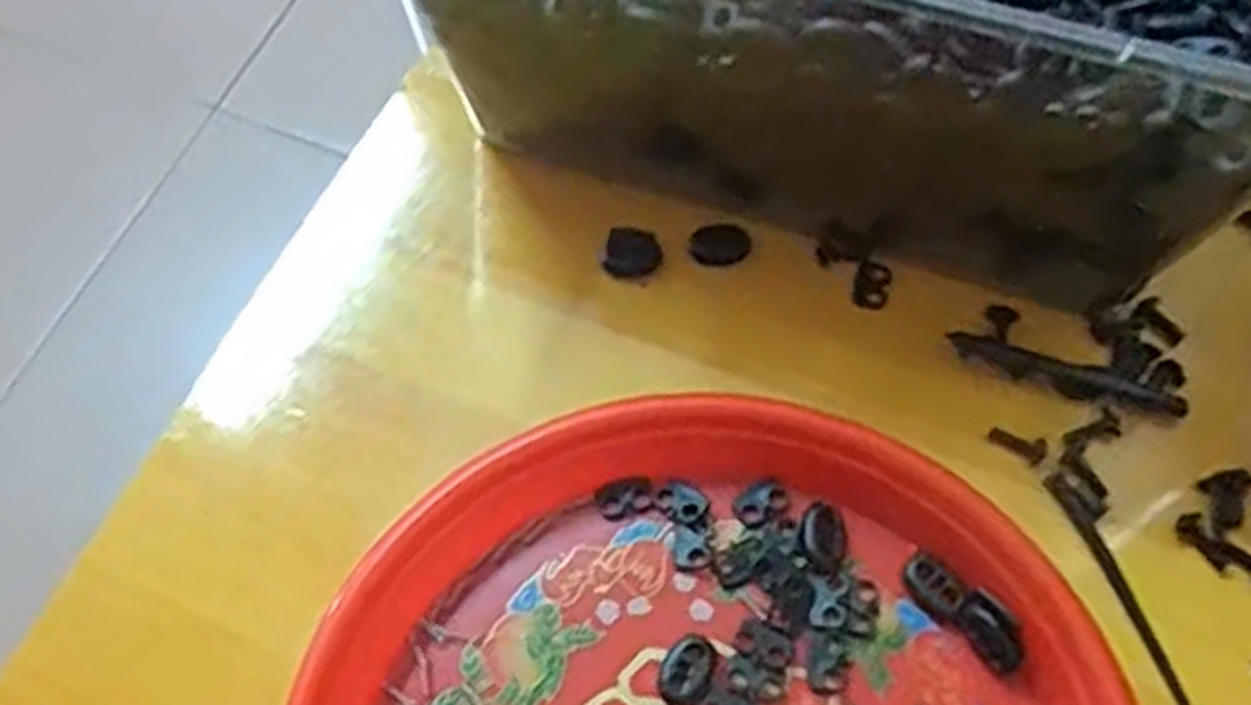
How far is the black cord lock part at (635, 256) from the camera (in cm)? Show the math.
Opposite edges: (603, 254), (663, 254)
Actual size ≈ 2.2 cm
Size in pixels = 663 - 603 = 60 px
Focal length ≈ 1130 px
Depth = focal length · actual size / size in pixels = 1130 · 2.2 / 60 = 41.4 cm
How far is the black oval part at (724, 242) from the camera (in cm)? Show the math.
Opposite edges: (688, 245), (752, 245)
Actual size ≈ 2.3 cm
Size in pixels = 752 - 688 = 64 px
Depth = focal length · actual size / size in pixels = 1130 · 2.3 / 64 = 40.6 cm
